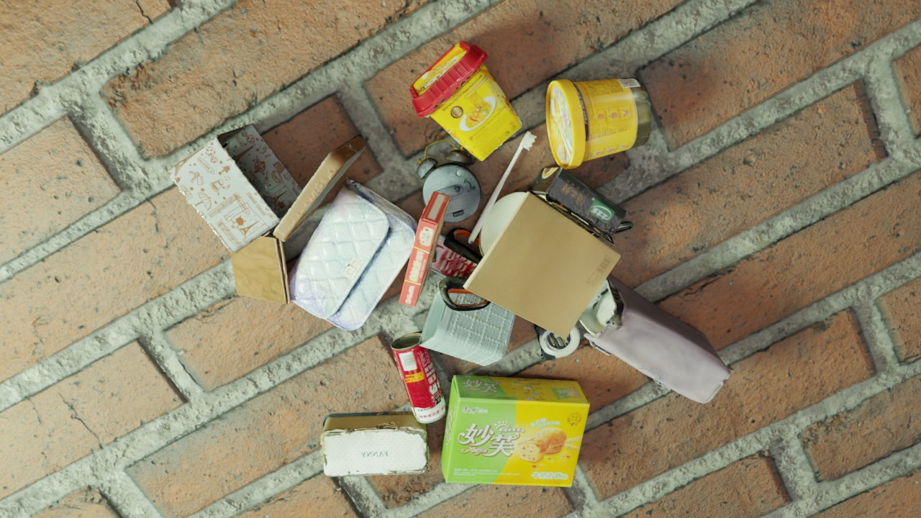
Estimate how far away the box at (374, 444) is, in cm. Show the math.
Edge pixels: (320, 445), (427, 442)
Real size ≈ 17.0 cm
Size in pixels = √((427 − 320)² + (445 − 442)²) = 107 px
Focal length ≈ 660 px
Depth = focal length × real size / size in pixels = 660 × 17.0 / 107 = 104.9 cm
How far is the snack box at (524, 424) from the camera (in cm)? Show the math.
Edge pixels: (444, 430), (584, 430)
Real size ≈ 21.9 cm
Size in pixels = 584 − 444 = 140 px
Depth = focal length × real size / size in pixels = 660 × 21.9 / 140 = 103.2 cm
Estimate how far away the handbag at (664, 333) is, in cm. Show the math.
Edge pixels: (591, 304), (722, 386)
Real size ≈ 22.6 cm
Size in pixels = √((722 − 591)² + (386 − 304)²) = 155 px
Depth = focal length × real size / size in pixels = 660 × 22.6 / 155 = 96.2 cm
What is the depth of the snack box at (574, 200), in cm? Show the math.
Edge pixels: (541, 170), (629, 229)
Real size ≈ 14.7 cm
Size in pixels = √((629 − 541)² + (229 − 170)²) = 106 px
Depth = focal length × real size / size in pixels = 660 × 14.7 / 106 = 91.5 cm
